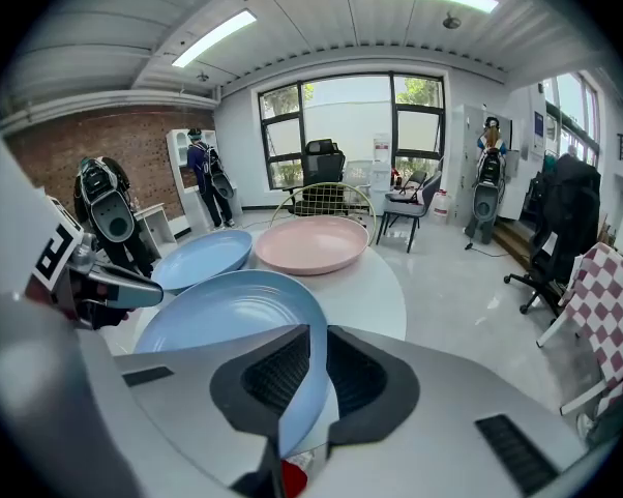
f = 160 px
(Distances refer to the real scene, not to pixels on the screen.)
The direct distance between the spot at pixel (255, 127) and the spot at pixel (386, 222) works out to 306 centimetres.
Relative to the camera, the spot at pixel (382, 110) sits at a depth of 202 centimetres.
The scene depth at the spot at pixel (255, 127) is 261 centimetres.
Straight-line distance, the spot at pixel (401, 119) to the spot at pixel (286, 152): 228 centimetres.
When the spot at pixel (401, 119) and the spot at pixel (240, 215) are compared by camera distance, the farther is the spot at pixel (240, 215).
